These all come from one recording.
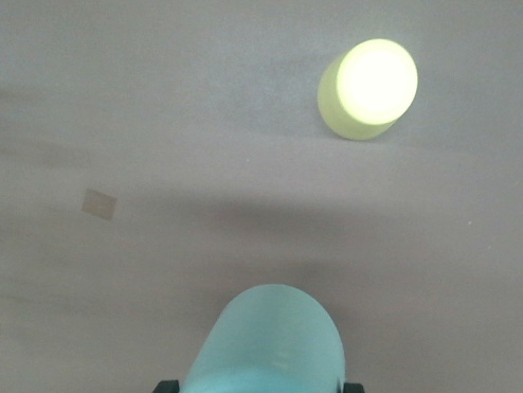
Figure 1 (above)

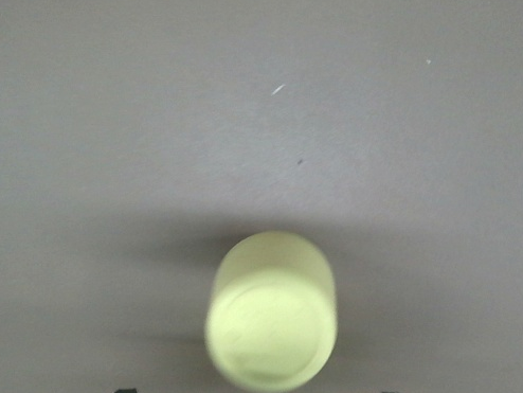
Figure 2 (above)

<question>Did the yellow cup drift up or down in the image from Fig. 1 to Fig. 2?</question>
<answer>down</answer>
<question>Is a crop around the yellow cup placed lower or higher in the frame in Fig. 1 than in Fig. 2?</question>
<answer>higher</answer>
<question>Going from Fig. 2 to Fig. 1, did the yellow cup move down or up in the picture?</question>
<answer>up</answer>
